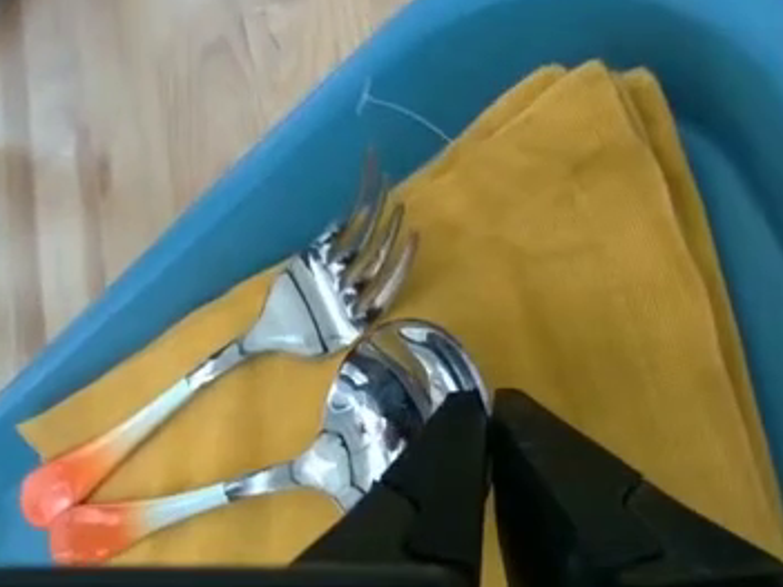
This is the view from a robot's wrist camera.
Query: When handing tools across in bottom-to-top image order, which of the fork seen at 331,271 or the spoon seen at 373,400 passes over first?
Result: The spoon.
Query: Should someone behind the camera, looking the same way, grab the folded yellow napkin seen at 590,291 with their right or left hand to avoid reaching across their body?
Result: Right.
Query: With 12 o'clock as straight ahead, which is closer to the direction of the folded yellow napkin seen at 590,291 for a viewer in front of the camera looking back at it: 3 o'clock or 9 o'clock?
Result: 9 o'clock.
